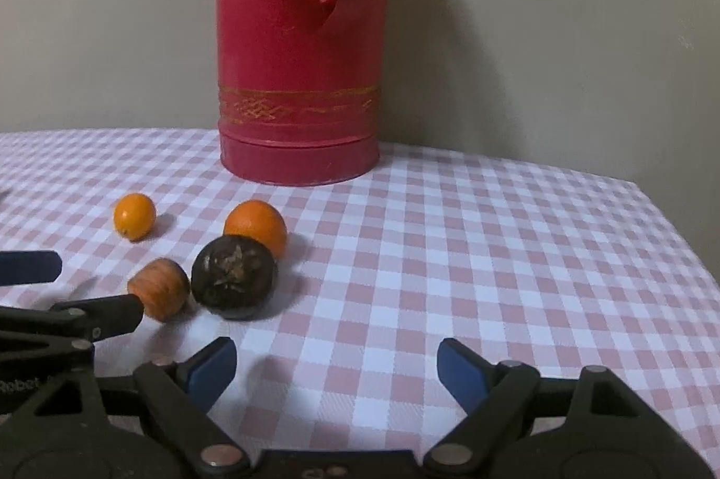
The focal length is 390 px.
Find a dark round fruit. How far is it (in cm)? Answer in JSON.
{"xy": [235, 270], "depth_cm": 17.9}
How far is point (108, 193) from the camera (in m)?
0.299
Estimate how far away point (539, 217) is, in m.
0.296
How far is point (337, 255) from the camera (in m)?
0.244
